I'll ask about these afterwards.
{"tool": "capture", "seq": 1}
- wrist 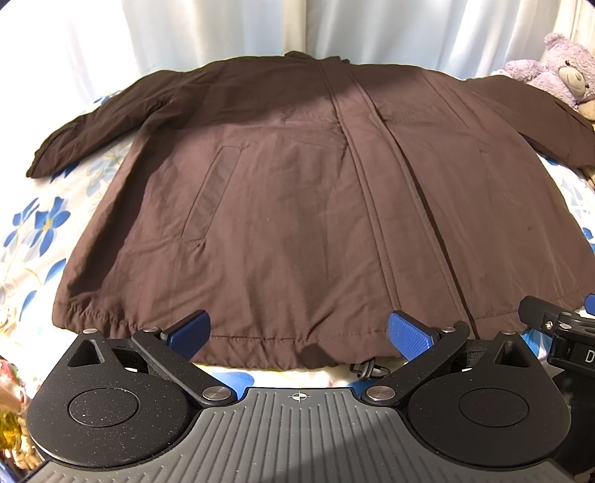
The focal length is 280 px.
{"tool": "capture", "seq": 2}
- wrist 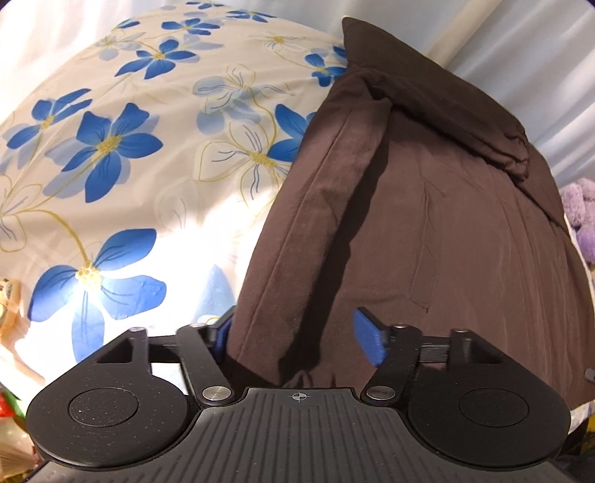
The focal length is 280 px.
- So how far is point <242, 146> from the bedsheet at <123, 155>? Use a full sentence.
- Measured point to point, point <242, 146> and the bedsheet at <123, 155> are 9.9 centimetres apart.
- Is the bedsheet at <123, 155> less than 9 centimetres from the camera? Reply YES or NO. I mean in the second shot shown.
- NO
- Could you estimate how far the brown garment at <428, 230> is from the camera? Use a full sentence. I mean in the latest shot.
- Seen from the camera, the brown garment at <428, 230> lies at a depth of 20.2 centimetres.
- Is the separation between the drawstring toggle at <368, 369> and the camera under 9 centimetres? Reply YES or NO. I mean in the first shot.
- NO
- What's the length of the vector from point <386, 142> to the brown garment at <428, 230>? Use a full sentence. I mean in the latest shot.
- The Euclidean distance from point <386, 142> to the brown garment at <428, 230> measures 8.8 centimetres.
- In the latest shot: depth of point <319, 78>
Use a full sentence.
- The camera depth at point <319, 78> is 29.5 centimetres.
